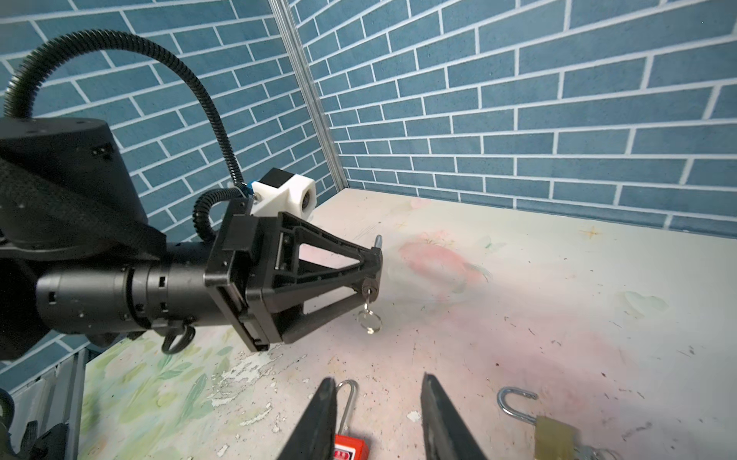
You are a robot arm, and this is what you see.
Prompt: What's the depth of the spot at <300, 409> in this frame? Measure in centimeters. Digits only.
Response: 31.2

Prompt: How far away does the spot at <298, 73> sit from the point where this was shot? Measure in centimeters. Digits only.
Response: 73.6

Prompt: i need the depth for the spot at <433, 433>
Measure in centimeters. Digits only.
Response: 6.5

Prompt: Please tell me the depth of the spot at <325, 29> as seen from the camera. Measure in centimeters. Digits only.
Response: 62.9

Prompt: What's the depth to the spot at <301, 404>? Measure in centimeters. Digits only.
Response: 31.6

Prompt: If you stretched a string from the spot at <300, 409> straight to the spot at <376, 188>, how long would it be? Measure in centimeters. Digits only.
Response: 62.7

